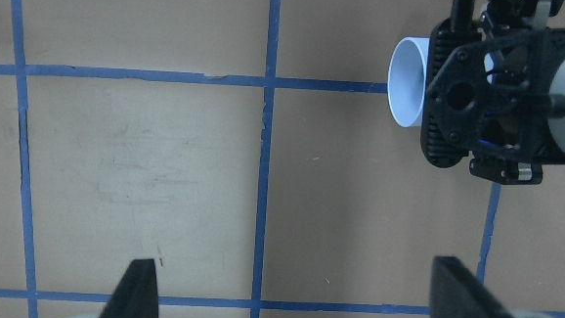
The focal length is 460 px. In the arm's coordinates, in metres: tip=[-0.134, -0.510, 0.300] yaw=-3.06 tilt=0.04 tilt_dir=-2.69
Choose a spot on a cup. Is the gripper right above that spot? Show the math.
Cup: pixel (407, 66)
Spot straight below the gripper: (268, 137)
Offset right in the image ~ 0.131 m
Offset up in the image ~ 0.068 m
Image right, in the arm's axes = (cos(yaw), sin(yaw)) = (cos(-3.06), sin(-3.06)) = (-0.997, -0.082)
Image up, in the arm's axes = (-sin(yaw), cos(yaw)) = (0.082, -0.997)
Move = offset right * image right + offset up * image up = 0.131 * (-0.997, -0.082) + 0.068 * (0.082, -0.997) = (-0.125, -0.079) m
Goal = tip + move = (-0.134, -0.510) + (-0.125, -0.079) = (-0.259, -0.589) m
Distance to move = sqrt((-0.125)**2 + (-0.079)**2) = 0.148 m
Lined up (within 0.02 m)? 0.148 >= 0.02, so no
